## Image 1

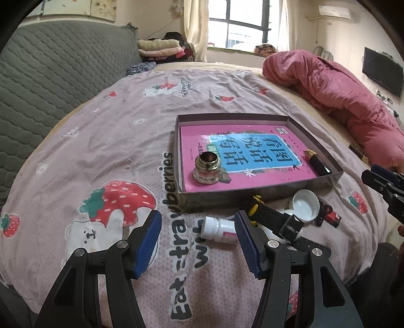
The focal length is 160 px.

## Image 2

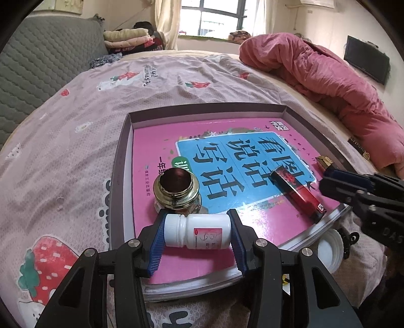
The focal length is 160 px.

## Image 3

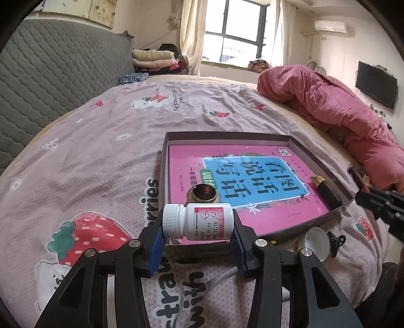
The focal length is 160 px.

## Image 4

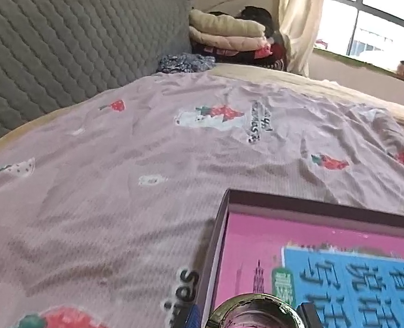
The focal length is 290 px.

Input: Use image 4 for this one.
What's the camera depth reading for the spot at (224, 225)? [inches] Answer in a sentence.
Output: The camera sees the spot at (224, 225) at a depth of 11.3 inches.
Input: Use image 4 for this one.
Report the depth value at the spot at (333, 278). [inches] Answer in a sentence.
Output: The distance between the lens and the spot at (333, 278) is 9.0 inches.
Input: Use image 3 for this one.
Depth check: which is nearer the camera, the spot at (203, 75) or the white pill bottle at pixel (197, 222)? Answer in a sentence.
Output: Checking the spot at (203, 75) against the white pill bottle at pixel (197, 222), the one with less depth is the white pill bottle at pixel (197, 222).
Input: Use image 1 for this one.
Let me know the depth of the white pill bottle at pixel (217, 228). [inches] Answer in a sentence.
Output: Seen from the camera, the white pill bottle at pixel (217, 228) lies at a depth of 6.2 inches.
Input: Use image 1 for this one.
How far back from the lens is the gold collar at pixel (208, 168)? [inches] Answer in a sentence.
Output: The scene depth at the gold collar at pixel (208, 168) is 8.3 inches.
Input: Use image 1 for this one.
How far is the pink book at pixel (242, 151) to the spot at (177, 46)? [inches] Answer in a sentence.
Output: Taking depth into account, the pink book at pixel (242, 151) and the spot at (177, 46) are 72.7 inches apart.
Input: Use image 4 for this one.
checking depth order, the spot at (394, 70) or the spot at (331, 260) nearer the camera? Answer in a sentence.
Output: Between the spot at (394, 70) and the spot at (331, 260), the one that comes first in depth is the spot at (331, 260).
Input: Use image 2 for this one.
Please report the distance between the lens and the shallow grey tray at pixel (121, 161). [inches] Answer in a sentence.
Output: The shallow grey tray at pixel (121, 161) sits 5.8 inches from the camera.
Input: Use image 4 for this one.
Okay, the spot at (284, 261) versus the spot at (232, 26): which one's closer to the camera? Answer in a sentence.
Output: Between the spot at (284, 261) and the spot at (232, 26), the one that comes first in depth is the spot at (284, 261).
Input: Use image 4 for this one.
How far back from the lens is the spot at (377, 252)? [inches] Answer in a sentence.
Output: The camera is separated from the spot at (377, 252) by 10.4 inches.
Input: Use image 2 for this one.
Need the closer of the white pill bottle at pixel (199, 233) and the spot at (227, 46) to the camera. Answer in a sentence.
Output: Of the white pill bottle at pixel (199, 233) and the spot at (227, 46), the shallower in depth is the white pill bottle at pixel (199, 233).
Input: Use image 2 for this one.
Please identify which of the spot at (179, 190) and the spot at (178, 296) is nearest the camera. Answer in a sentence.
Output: Measured from the camera, the closer of the spot at (179, 190) and the spot at (178, 296) is the spot at (178, 296).
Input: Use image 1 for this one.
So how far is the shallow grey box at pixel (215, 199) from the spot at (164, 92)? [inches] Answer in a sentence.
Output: The straight-line distance between the shallow grey box at pixel (215, 199) and the spot at (164, 92) is 20.4 inches.
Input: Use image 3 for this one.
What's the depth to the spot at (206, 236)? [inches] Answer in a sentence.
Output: The scene depth at the spot at (206, 236) is 3.7 inches.
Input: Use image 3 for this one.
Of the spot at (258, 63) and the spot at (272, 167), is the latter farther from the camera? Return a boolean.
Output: false
